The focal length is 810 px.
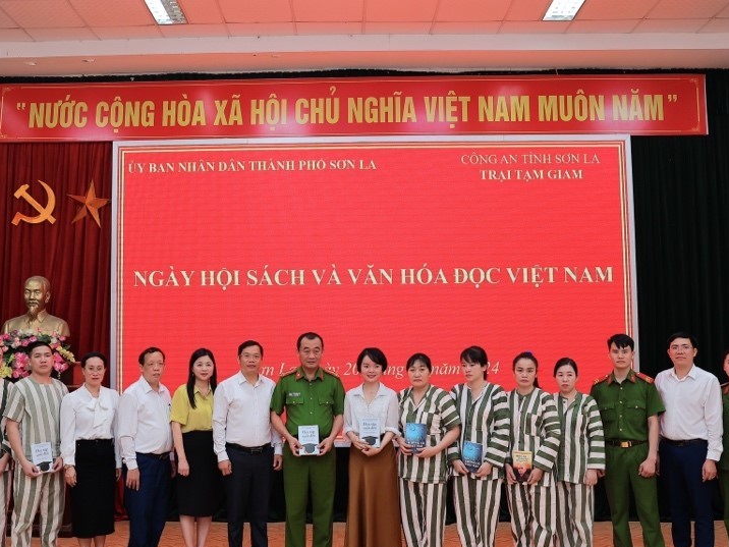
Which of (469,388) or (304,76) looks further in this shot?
(304,76)

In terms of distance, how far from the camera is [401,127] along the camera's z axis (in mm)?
6611

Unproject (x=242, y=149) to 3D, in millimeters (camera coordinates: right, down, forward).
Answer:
(-987, -1004, 6560)

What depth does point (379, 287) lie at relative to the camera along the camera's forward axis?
6475mm

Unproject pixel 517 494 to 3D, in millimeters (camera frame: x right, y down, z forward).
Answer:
(901, 1306, 4834)

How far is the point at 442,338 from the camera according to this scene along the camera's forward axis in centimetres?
644

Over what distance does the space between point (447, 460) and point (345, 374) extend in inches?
66.9

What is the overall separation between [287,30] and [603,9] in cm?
227

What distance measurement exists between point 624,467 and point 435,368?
72.9 inches

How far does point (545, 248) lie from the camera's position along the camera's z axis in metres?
6.56

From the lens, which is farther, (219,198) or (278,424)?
(219,198)

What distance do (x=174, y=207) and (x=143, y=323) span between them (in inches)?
38.1

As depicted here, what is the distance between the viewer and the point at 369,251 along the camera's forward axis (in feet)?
21.4

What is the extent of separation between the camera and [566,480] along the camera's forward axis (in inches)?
187

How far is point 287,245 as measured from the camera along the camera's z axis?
651 cm

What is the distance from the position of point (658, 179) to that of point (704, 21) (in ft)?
4.14

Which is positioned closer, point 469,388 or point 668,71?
point 469,388

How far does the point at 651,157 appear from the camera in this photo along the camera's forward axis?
6855 mm

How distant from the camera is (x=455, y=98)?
668 centimetres

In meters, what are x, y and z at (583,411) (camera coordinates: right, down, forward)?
(1.27, 0.80, 4.78)

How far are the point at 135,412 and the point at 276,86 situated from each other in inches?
121
